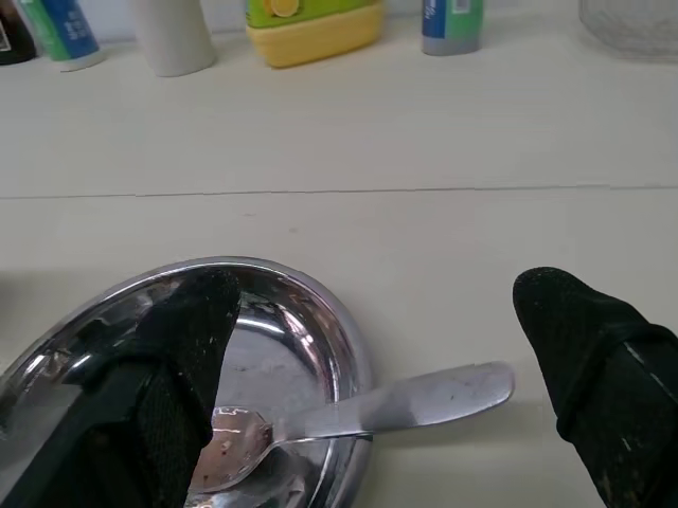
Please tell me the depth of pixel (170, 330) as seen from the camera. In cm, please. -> It's roughly 7.0 centimetres from the lens.
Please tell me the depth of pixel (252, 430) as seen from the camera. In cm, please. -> It's roughly 15.4 centimetres from the lens.
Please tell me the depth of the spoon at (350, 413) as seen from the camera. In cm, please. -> It's roughly 13.8 centimetres from the lens.
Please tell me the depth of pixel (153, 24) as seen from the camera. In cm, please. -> It's roughly 42.9 centimetres from the lens.
